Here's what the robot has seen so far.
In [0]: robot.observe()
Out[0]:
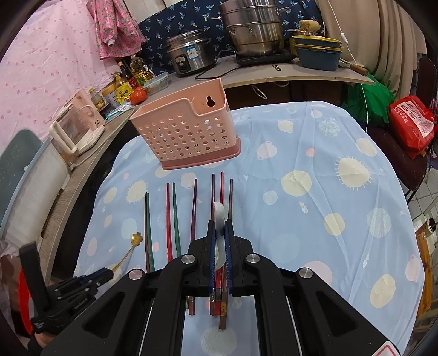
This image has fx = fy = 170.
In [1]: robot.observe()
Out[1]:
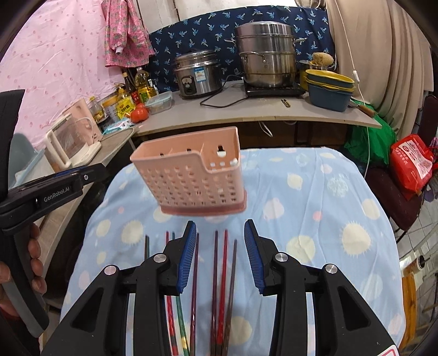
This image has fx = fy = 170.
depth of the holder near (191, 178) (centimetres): 27.0
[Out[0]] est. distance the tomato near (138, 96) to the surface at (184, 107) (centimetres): 67.0
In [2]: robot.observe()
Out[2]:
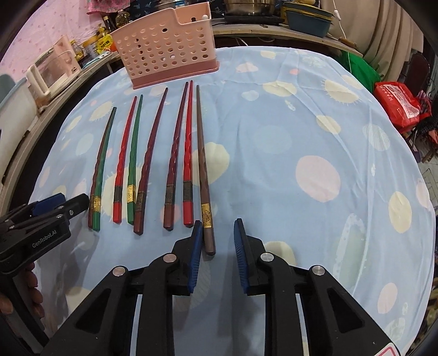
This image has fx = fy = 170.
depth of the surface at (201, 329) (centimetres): 8.8
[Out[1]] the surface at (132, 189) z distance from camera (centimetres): 42.2
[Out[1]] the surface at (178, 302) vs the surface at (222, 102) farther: surface at (222, 102)
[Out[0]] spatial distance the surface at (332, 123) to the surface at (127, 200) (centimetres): 49.5
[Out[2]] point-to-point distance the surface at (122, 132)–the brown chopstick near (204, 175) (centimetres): 15.3
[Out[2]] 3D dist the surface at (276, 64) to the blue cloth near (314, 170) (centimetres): 24.0
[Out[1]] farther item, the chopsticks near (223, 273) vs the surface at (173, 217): surface at (173, 217)
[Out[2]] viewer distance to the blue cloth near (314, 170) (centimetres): 13.8
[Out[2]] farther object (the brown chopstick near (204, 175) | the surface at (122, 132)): surface at (122, 132)
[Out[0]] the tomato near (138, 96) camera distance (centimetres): 71.7
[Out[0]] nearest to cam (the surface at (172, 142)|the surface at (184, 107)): surface at (184, 107)
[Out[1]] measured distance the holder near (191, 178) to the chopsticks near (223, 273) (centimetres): 16.1
